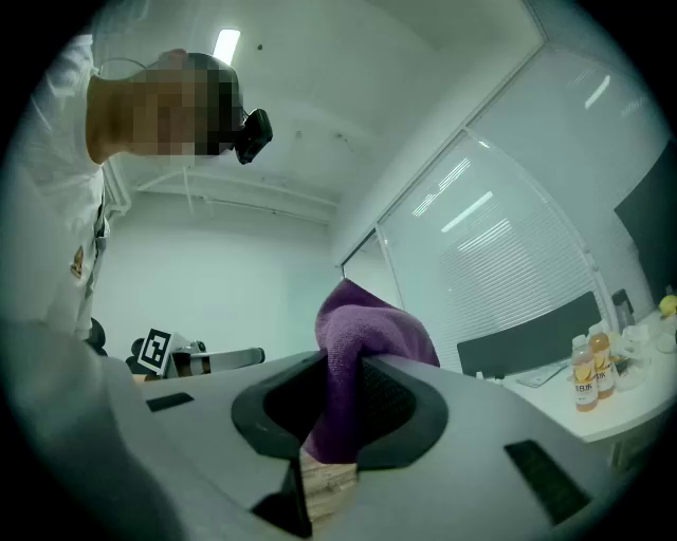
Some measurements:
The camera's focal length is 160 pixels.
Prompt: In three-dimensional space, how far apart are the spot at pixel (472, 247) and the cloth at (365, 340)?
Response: 113.1 cm

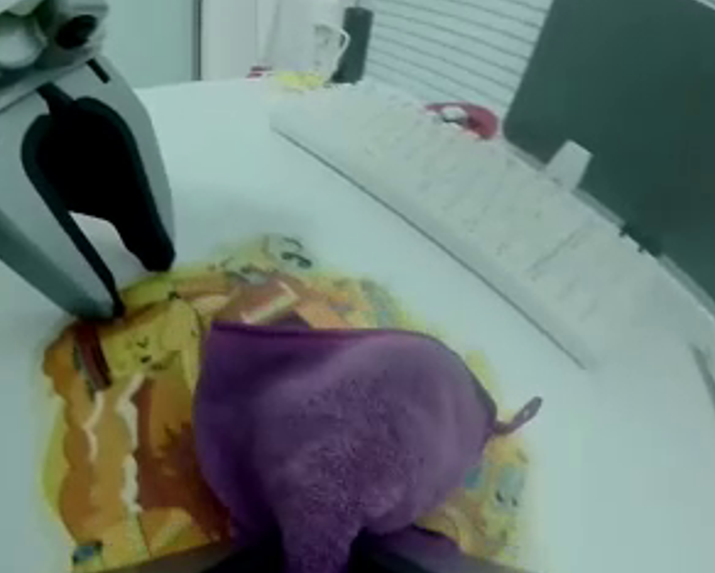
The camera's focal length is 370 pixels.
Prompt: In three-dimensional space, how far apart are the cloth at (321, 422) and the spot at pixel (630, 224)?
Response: 42.6 cm

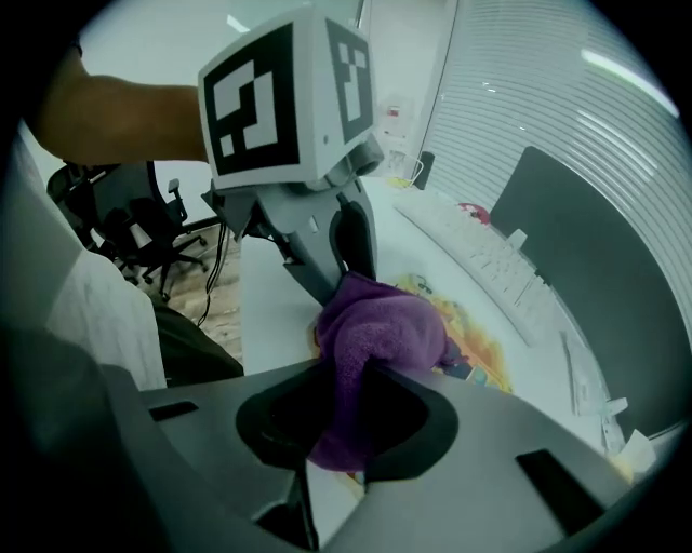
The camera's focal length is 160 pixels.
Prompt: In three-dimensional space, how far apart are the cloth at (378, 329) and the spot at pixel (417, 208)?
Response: 28.4 cm

